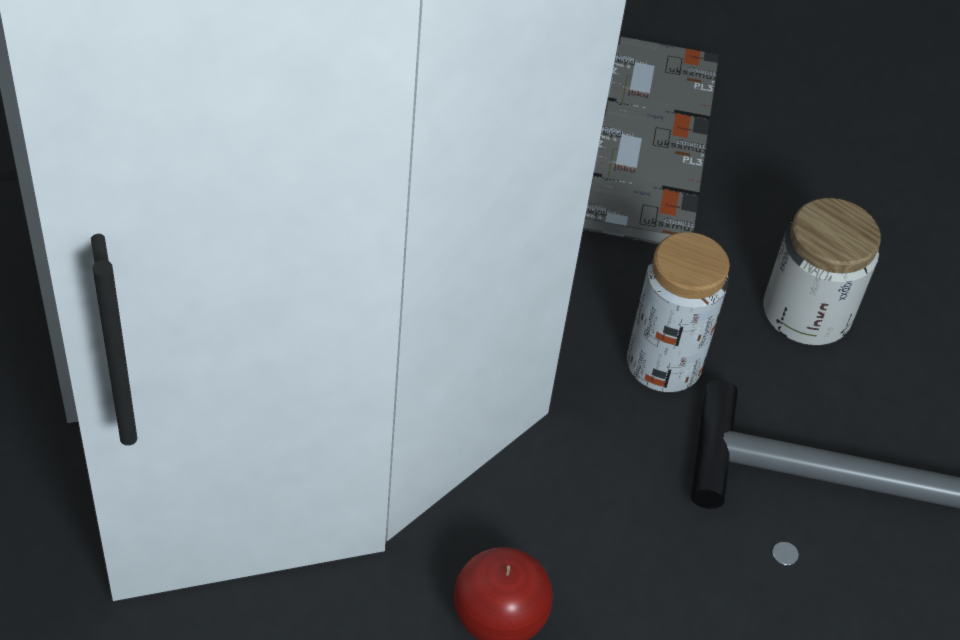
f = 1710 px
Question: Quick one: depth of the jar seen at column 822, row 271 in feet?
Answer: 4.6 feet

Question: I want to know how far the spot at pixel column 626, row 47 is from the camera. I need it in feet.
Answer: 5.5 feet

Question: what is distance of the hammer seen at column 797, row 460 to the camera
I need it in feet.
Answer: 4.5 feet

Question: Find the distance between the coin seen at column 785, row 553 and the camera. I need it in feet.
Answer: 4.4 feet

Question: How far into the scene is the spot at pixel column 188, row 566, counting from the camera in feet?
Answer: 4.1 feet

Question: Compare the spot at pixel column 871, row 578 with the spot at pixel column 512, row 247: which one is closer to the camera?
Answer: the spot at pixel column 512, row 247

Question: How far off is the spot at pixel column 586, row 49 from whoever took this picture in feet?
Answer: 3.5 feet

